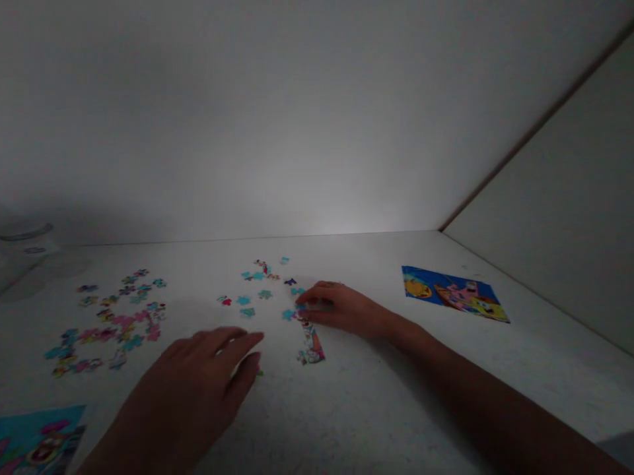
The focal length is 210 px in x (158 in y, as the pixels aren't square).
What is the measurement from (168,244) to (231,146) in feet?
0.935

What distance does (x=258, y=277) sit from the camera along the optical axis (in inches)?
14.45

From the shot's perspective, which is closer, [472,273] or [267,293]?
[267,293]

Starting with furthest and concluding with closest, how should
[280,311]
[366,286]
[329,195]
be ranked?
[329,195] > [366,286] > [280,311]

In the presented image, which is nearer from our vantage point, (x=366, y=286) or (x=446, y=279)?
(x=366, y=286)

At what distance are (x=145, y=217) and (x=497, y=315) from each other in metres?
0.668

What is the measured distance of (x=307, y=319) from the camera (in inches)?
12.29

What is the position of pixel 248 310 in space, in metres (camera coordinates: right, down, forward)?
(-0.107, 0.151, 0.307)

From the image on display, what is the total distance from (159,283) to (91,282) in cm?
11.1

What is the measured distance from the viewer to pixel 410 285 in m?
0.418

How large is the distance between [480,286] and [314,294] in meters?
0.348

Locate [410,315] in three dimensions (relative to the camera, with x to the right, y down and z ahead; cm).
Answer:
(14.5, 16.6, 35.5)

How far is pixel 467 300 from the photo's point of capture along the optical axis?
1.342 feet

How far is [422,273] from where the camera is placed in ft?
1.490

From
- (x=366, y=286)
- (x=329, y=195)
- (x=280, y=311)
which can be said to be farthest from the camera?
(x=329, y=195)

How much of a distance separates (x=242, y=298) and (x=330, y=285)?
0.146 metres

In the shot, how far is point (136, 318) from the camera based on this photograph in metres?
0.262

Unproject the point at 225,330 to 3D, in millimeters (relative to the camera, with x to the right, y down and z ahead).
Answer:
(-97, 130, 205)

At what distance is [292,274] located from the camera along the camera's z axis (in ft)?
1.281

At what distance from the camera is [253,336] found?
0.217 m

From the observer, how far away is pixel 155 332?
9.92 inches

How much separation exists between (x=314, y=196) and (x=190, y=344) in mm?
380
